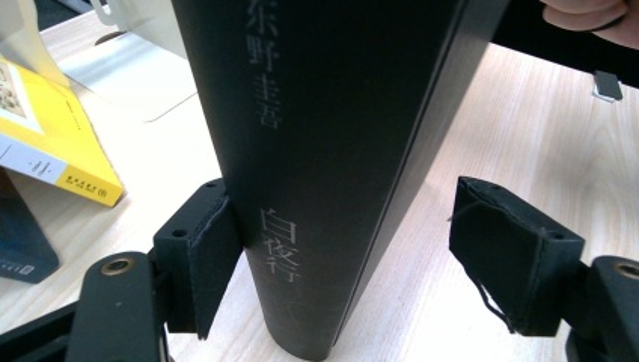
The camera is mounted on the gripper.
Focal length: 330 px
Prompt: If I'm looking through this camera, how far away is the book at column 332, row 151? Report lengths in millimeters.
Response: 53

Prompt: Tell me the distance from the viewpoint to pixel column 318, row 269. Report lengths in millimeters.
Response: 80

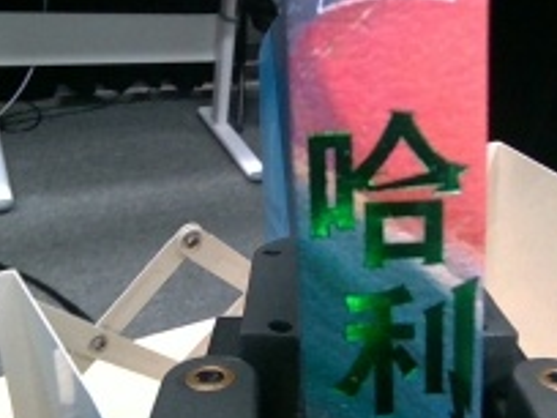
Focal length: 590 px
Prompt: If I'm looking through this camera, how far away is pixel column 34, row 53? Report lengths in millimeters.
Response: 1771

Prompt: Tell me the distance from the viewpoint to pixel column 470, row 75. Report lengths in millimeters.
Response: 59

